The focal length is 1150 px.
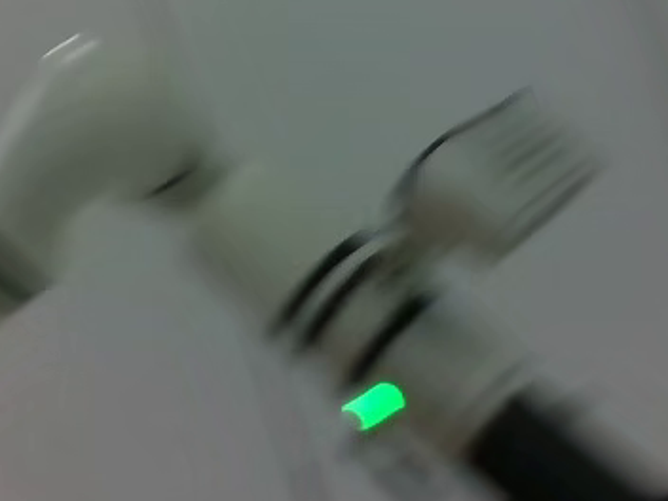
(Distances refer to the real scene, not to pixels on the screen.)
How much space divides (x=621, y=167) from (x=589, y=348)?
5.75 inches

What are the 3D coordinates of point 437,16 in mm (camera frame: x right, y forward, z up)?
(82, 903, 185)

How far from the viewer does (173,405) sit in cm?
85.2

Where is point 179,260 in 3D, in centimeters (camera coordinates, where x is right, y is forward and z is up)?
(-11.6, 85.8, -0.8)

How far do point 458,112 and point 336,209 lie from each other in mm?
125

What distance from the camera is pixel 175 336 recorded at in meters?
0.855

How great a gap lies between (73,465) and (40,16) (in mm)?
331

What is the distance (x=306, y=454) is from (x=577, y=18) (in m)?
0.405

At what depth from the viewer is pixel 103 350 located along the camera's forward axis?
33.22 inches

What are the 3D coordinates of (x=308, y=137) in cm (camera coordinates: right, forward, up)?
(-2.0, 88.3, 8.7)

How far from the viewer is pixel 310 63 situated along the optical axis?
885mm

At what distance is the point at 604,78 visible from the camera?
924 mm

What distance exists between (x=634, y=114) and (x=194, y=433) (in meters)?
0.429

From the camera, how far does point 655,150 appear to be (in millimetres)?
931

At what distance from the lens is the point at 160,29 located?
86.2cm

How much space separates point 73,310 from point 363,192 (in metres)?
0.237

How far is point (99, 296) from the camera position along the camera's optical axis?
0.845m

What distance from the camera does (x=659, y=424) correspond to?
91.9cm
